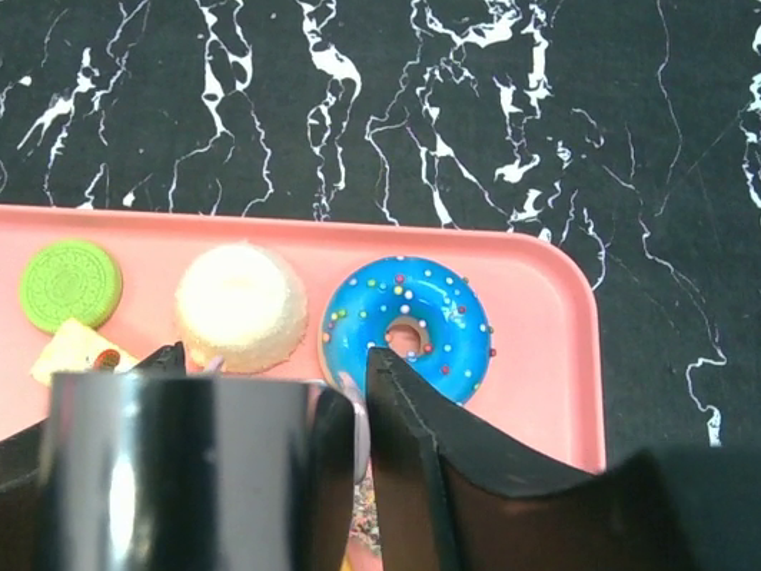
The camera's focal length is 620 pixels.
Suppose the green disc and the blue donut swapped spots. In the image, which side of the green disc would the blue donut then be on: left or right?
left
If a gripper meant to grasp the leftmost of the green disc or the blue donut in the image slipped onto the other one, which did it end up grasping?
the blue donut
